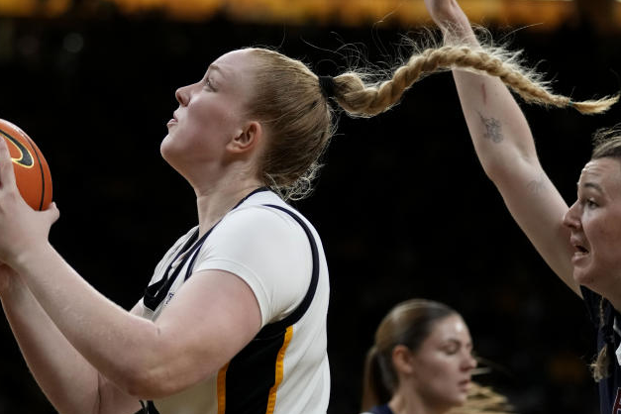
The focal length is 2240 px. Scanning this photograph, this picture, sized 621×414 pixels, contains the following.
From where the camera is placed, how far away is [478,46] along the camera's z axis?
5.39 m

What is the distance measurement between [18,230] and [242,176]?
0.94 m

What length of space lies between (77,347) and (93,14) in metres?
25.3

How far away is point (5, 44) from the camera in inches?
1143

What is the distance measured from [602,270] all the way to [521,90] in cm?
71

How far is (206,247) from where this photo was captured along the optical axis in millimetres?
4096

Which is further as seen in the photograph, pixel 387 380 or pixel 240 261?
pixel 387 380

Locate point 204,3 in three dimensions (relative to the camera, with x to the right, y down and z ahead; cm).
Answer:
(-156, -299, 3292)

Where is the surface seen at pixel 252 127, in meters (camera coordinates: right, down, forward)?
(-0.12, -0.16, 4.62)

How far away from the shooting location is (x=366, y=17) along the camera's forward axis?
3044 cm

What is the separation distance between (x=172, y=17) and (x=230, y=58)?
2479 cm

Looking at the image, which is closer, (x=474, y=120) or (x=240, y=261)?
(x=240, y=261)

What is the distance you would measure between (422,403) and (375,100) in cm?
390

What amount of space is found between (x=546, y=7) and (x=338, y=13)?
503 centimetres

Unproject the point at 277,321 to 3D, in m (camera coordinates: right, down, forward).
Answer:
(-0.06, 0.21, 4.13)

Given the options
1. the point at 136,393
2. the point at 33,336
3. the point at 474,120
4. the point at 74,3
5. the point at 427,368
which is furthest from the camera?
the point at 74,3

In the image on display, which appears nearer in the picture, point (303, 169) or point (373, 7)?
point (303, 169)

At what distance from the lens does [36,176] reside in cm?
441

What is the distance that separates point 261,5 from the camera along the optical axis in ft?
108

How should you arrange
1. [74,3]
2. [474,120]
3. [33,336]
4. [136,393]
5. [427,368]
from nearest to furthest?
[136,393], [33,336], [474,120], [427,368], [74,3]

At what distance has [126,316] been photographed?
3.64 meters

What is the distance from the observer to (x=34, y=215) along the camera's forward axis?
3.90 m

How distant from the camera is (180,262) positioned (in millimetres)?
4513
